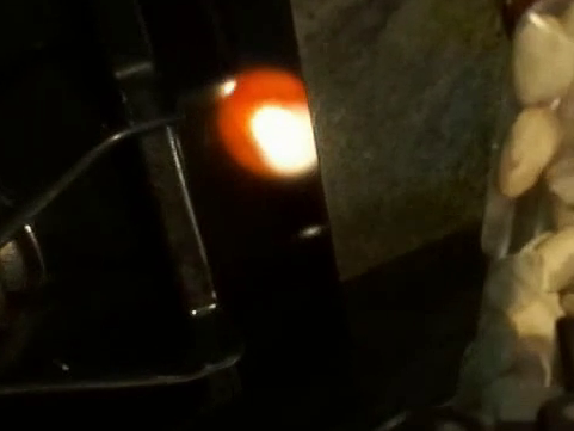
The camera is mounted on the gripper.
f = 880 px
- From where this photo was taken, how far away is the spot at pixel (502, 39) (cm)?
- It's roughly 43.1 cm from the lens.
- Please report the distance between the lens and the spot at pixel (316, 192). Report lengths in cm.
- Depth: 40.6 cm.
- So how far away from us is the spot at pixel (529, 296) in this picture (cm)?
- Around 16.0 cm.
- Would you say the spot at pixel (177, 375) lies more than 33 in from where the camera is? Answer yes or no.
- no
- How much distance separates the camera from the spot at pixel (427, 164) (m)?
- The depth is 0.442 m.
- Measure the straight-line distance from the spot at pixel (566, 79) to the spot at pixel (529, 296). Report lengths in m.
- That's roughly 0.041 m.
